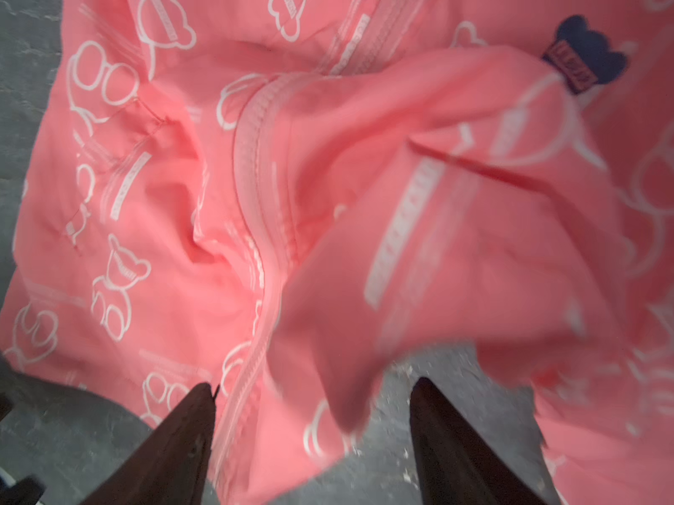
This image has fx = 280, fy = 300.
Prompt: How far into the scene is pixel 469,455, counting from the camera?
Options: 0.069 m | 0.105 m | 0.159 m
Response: 0.069 m

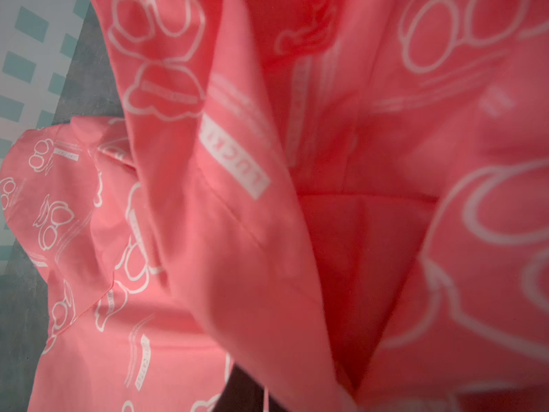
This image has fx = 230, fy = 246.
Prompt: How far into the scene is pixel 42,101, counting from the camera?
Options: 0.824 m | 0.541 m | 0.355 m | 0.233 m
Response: 0.355 m

